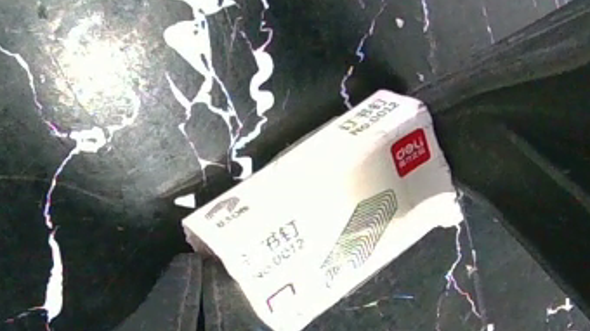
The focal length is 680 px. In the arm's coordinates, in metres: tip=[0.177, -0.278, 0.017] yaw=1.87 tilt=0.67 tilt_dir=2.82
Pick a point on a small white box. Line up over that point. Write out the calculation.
Small white box: at (301, 233)
Spot straight below the gripper: (195, 268)
Offset right in the picture ≈ 0.013 m
Offset up in the picture ≈ 0.015 m
Picture right, in the arm's axes = (cos(yaw), sin(yaw)) = (cos(1.87), sin(1.87)) = (-0.295, 0.956)
Picture up, in the arm's axes = (-sin(yaw), cos(yaw)) = (-0.956, -0.295)
Move = offset right · picture right + offset up · picture up = 0.013 · (-0.295, 0.956) + 0.015 · (-0.956, -0.295) = (-0.018, 0.008) m
New position = tip + move = (0.177, -0.278) + (-0.018, 0.008) = (0.159, -0.270) m
Length of the move = √((-0.018)² + 0.008²) = 0.01970 m
Lined up to begin with (within 0.02 m)? 0.01970 < 0.02, so yes
